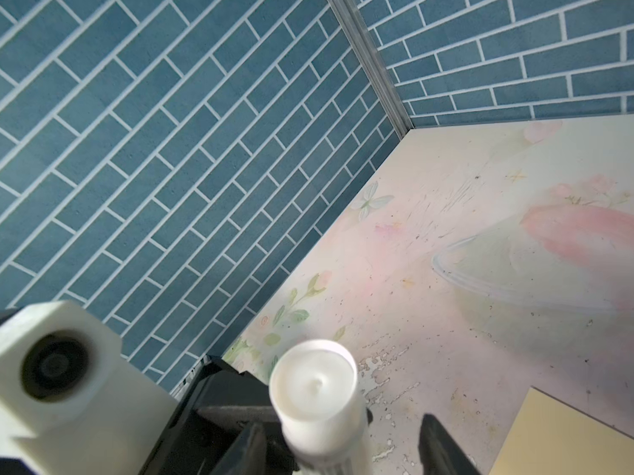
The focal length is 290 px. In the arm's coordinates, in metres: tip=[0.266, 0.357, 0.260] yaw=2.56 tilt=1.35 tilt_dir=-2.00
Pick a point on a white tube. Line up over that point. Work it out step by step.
White tube: pixel (314, 383)
Where the gripper would land: (334, 431)
Gap right in the image ≈ 0.011 m (measured parallel to the ground, though from here the point appears left of the landing spot)
Gap up in the image ≈ 0.001 m
Image right, in the arm's axes = (cos(yaw), sin(yaw)) = (cos(2.56), sin(2.56)) = (-0.836, 0.549)
Image up, in the arm's axes = (-sin(yaw), cos(yaw)) = (-0.549, -0.836)
Move = gap right * image right + gap up * image up = 0.011 * (-0.836, 0.549) + 0.001 * (-0.549, -0.836) = (-0.010, 0.005) m
Goal = tip + move = (0.266, 0.357) + (-0.010, 0.005) = (0.256, 0.362) m
Length of the move = sqrt((-0.010)^2 + 0.005^2) = 0.011 m
Already lined up (within 0.02 m)? 0.011 < 0.02, so yes
